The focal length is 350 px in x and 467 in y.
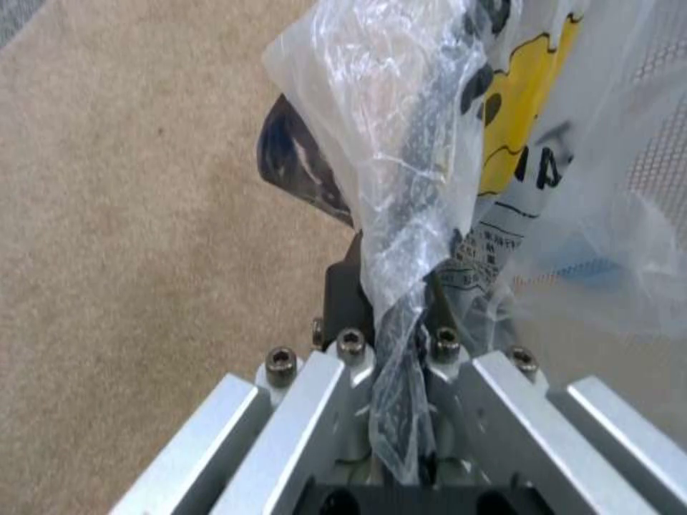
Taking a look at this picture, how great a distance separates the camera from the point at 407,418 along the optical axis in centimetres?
9.7

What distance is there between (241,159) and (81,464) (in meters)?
0.275

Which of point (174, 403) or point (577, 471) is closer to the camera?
point (577, 471)

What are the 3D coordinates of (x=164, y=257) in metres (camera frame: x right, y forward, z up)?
(-0.188, 0.368, 0.001)

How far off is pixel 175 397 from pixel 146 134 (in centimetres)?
23.3

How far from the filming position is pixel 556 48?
12.6 cm

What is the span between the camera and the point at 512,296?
25.0 cm

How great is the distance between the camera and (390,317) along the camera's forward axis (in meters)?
0.099

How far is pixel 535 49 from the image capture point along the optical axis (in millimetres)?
126

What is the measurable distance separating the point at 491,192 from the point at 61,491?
0.382m

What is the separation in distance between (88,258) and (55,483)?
157mm

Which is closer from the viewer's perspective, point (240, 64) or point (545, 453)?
point (545, 453)

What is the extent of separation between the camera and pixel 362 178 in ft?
0.327

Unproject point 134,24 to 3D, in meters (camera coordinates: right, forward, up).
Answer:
(-0.270, 0.448, 0.228)

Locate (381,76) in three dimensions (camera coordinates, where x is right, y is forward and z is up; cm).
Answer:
(1.1, 9.9, 3.9)

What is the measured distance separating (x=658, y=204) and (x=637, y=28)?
2.96 inches

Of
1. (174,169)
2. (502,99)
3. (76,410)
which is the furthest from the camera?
(174,169)

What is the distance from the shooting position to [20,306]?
1.090 feet

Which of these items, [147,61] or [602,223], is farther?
[147,61]

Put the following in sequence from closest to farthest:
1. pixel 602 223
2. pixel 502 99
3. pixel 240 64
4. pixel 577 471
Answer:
pixel 577 471 → pixel 502 99 → pixel 602 223 → pixel 240 64

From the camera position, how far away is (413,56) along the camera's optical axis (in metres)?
0.098

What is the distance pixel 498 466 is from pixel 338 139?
77mm

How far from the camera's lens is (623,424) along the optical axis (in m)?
0.071
